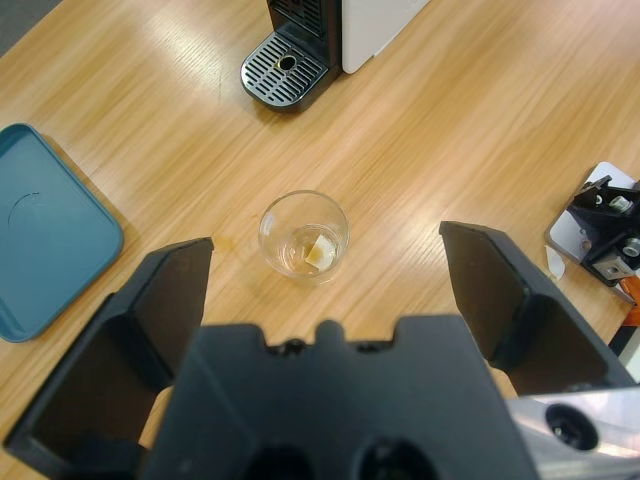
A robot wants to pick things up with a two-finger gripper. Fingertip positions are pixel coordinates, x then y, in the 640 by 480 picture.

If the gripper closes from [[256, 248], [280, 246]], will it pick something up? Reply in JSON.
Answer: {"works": true}

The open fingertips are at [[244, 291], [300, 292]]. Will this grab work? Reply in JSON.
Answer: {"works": false, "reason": "misses"}

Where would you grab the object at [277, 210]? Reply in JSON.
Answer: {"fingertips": [[312, 235], [321, 180]]}

